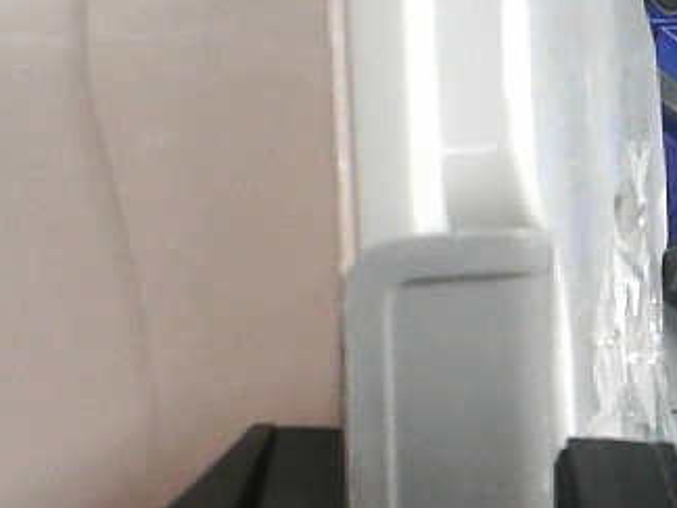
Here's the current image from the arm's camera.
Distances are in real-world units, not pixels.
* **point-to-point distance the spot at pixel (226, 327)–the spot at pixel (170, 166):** 22mm.
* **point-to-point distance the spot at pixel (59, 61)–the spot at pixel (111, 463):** 54mm.
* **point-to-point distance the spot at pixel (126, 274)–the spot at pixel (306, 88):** 33mm.
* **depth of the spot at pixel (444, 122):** 112mm.
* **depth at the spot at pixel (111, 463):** 135mm.
